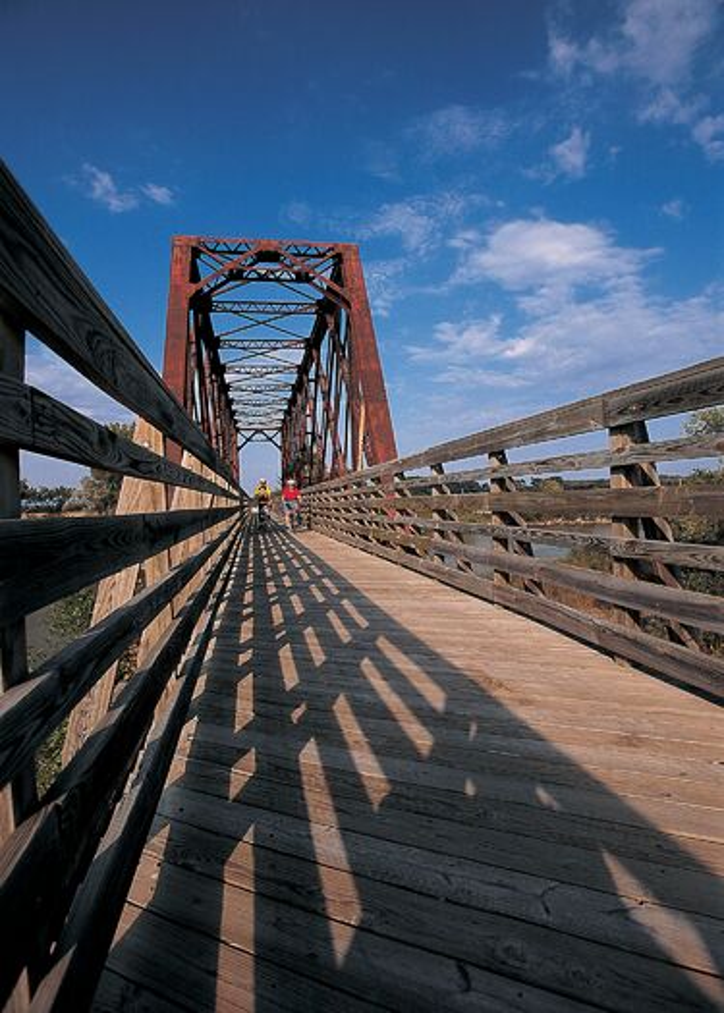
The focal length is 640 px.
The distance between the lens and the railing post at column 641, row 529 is 302.7 centimeters.
